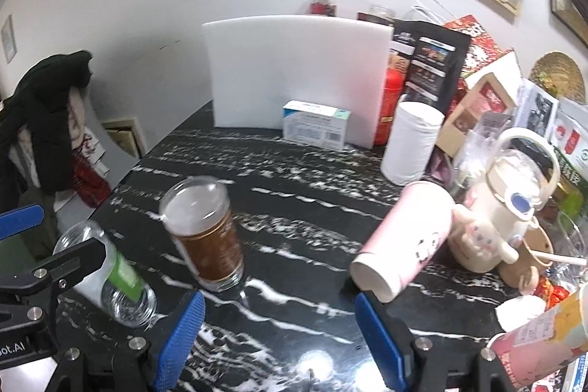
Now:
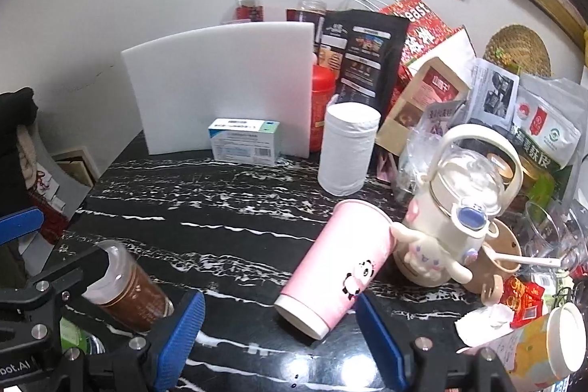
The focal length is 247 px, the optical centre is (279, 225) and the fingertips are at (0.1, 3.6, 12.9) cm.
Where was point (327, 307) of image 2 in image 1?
[403, 267]
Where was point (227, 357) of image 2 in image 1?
[296, 315]
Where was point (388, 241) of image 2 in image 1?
[450, 221]
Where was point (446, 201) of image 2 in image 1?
[501, 189]
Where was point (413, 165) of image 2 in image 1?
[469, 163]
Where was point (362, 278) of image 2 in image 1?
[430, 248]
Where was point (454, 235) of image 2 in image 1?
[504, 220]
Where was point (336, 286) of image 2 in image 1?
[410, 250]
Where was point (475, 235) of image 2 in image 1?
[524, 217]
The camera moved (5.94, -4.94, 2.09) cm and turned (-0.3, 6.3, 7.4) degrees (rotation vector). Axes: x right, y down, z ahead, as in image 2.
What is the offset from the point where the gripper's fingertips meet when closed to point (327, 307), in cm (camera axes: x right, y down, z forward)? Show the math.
Match in image 1: (403, 267)
Lens distortion: significant, but it mostly cancels in the depth
Corrected for the turn = (403, 267) rotated by (0.3, -6.3, -7.4) degrees = (375, 250)
Parallax in y = 250 - 307 = -57 px
Pixels from centre = 250 - 225 = 25 px
Depth = (focal length × move down - pixels from centre × move ahead) / parallax = (247 × (-4.94) - 25 × 2.09) / (-57) = (-1220.18 - 52.25) / (-57) = -1272.43 / (-57) = 22.3 cm
Right of the camera ≈ 4.6 cm
Down from the camera ≈ 7.8 cm
From the fingertips = (right, down, depth) - fingertips = (4.6, 7.8, 22.3) - (0.1, 3.6, 12.9) = (4.5, 4.2, 9.4) cm
Is that point where the fingertips would close? no
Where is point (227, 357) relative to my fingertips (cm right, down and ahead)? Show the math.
Match in image 1: (296, 315)
Lens distortion: too large to triangulate
Estimated depth ≈ 24.0 cm
Right of the camera ≈ -5.7 cm
Down from the camera ≈ 14.6 cm
From the fingertips = (right, down, depth) - fingertips = (-5.7, 14.6, 24.0) - (0.1, 3.6, 12.9) = (-5.8, 11.0, 11.1) cm
Is that point where the fingertips would close? no
